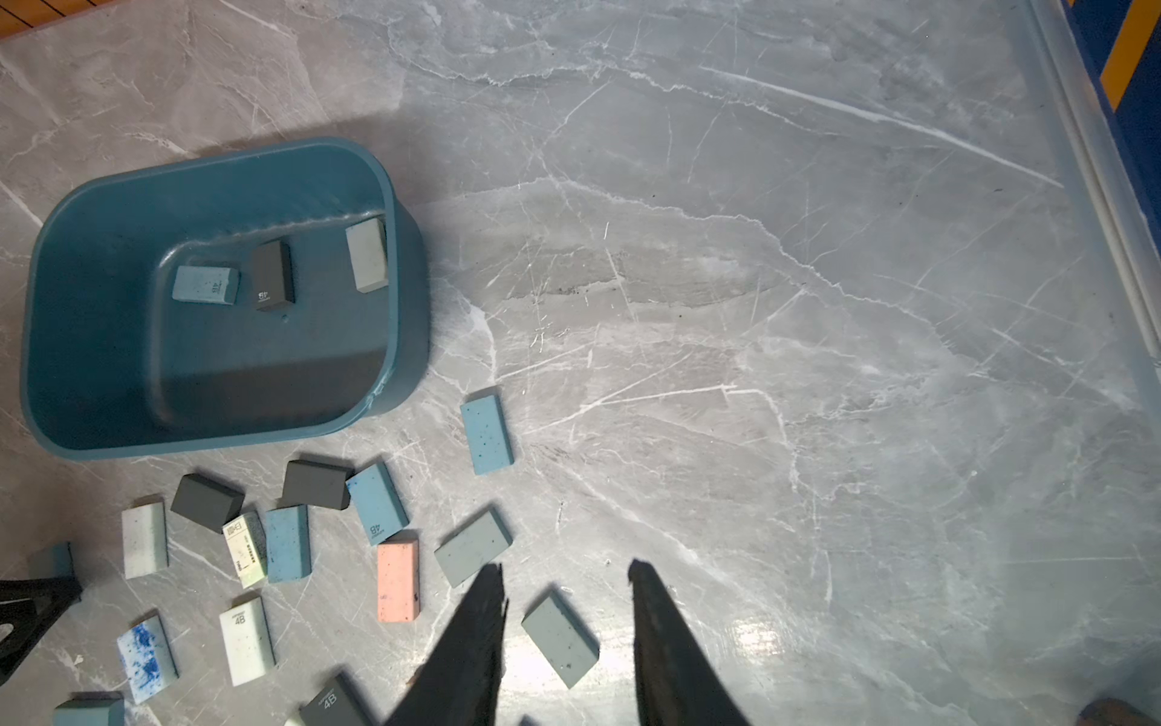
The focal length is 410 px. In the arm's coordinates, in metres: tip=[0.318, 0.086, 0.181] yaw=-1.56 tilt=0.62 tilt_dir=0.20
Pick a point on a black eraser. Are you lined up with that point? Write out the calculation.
Black eraser: pixel (272, 255)
Spot straight below the gripper: (606, 480)
Gap right in the picture ≈ -0.240 m
Gap up in the picture ≈ 0.146 m
Picture right, in the arm's axes = (cos(yaw), sin(yaw)) = (cos(-1.56), sin(-1.56)) = (0.011, -1.000)
Picture up, in the arm's axes = (-sin(yaw), cos(yaw)) = (1.000, 0.011)
Move = gap right · picture right + gap up · picture up = -0.240 · (0.011, -1.000) + 0.146 · (1.000, 0.011) = (0.143, 0.242) m
Target = tip + move = (0.318, 0.086) + (0.143, 0.242) = (0.461, 0.328) m
Distance to move = √(0.143² + 0.242²) = 0.281 m
Lined up (within 0.02 m)? 0.281 ≥ 0.02, so no
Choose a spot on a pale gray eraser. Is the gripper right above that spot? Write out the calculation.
Pale gray eraser: pixel (364, 235)
Spot straight below the gripper: (606, 480)
Gap right in the picture ≈ -0.169 m
Gap up in the picture ≈ 0.156 m
Picture right, in the arm's axes = (cos(yaw), sin(yaw)) = (cos(-1.56), sin(-1.56)) = (0.011, -1.000)
Picture up, in the arm's axes = (-sin(yaw), cos(yaw)) = (1.000, 0.011)
Move = gap right · picture right + gap up · picture up = -0.169 · (0.011, -1.000) + 0.156 · (1.000, 0.011) = (0.154, 0.171) m
Target = tip + move = (0.318, 0.086) + (0.154, 0.171) = (0.472, 0.257) m
Distance to move = √(0.154² + 0.171²) = 0.230 m
Lined up (within 0.02 m)? 0.230 ≥ 0.02, so no
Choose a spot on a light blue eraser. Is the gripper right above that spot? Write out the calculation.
Light blue eraser: pixel (372, 490)
Spot straight below the gripper: (606, 480)
Gap right in the picture ≈ -0.154 m
Gap up in the picture ≈ -0.007 m
Picture right, in the arm's axes = (cos(yaw), sin(yaw)) = (cos(-1.56), sin(-1.56)) = (0.011, -1.000)
Picture up, in the arm's axes = (-sin(yaw), cos(yaw)) = (1.000, 0.011)
Move = gap right · picture right + gap up · picture up = -0.154 · (0.011, -1.000) + (-0.007) · (1.000, 0.011) = (-0.009, 0.154) m
Target = tip + move = (0.318, 0.086) + (-0.009, 0.154) = (0.309, 0.240) m
Distance to move = √((-0.009)² + 0.154²) = 0.154 m
Lined up (within 0.02 m)? 0.154 ≥ 0.02, so no
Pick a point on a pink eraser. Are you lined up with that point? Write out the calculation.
Pink eraser: pixel (396, 553)
Spot straight below the gripper: (606, 480)
Gap right in the picture ≈ -0.135 m
Gap up in the picture ≈ -0.045 m
Picture right, in the arm's axes = (cos(yaw), sin(yaw)) = (cos(-1.56), sin(-1.56)) = (0.011, -1.000)
Picture up, in the arm's axes = (-sin(yaw), cos(yaw)) = (1.000, 0.011)
Move = gap right · picture right + gap up · picture up = -0.135 · (0.011, -1.000) + (-0.045) · (1.000, 0.011) = (-0.046, 0.135) m
Target = tip + move = (0.318, 0.086) + (-0.046, 0.135) = (0.272, 0.221) m
Distance to move = √((-0.046)² + 0.135²) = 0.143 m
Lined up (within 0.02 m)? 0.143 ≥ 0.02, so no
